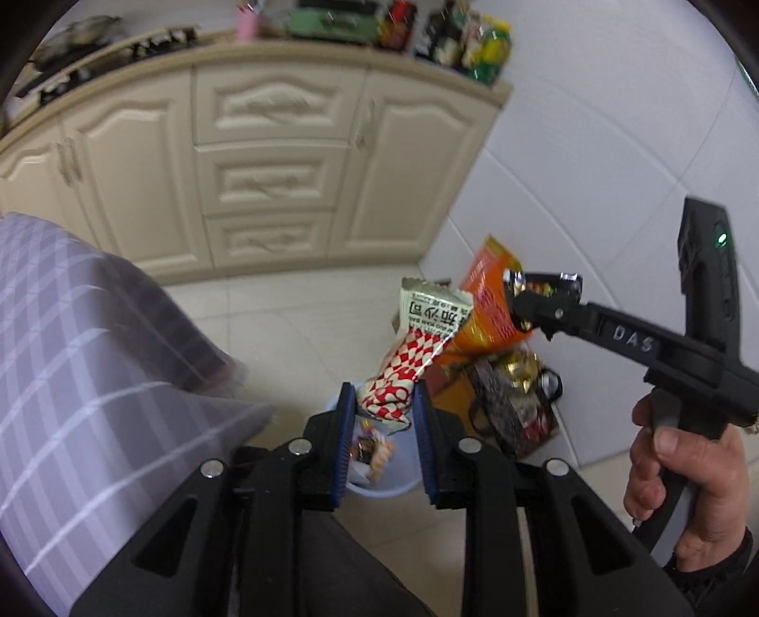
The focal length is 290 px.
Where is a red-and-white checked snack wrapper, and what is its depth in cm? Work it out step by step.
Location: (433, 311)
Opposite edges: (385, 423), (440, 286)
Apparent size = sqrt((440 - 385)**2 + (423 - 286)**2) = 148 px
Actual size ~ 6.3 cm
Distance from the camera = focal length * actual size / apparent size = 290 * 6.3 / 148 = 12.3 cm
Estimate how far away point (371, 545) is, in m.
0.621
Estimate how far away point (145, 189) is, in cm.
53.2
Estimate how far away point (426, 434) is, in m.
0.088
